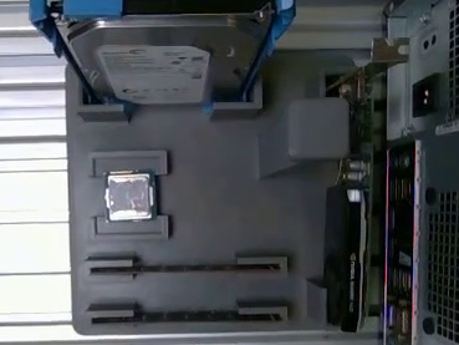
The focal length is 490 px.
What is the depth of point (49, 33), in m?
0.230
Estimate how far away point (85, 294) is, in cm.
36.6
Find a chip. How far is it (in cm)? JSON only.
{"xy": [128, 197], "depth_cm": 35.3}
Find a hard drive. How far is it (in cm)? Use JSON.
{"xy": [153, 65], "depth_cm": 27.1}
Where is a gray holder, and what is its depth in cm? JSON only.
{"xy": [203, 202], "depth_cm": 36.5}
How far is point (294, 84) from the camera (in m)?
0.365
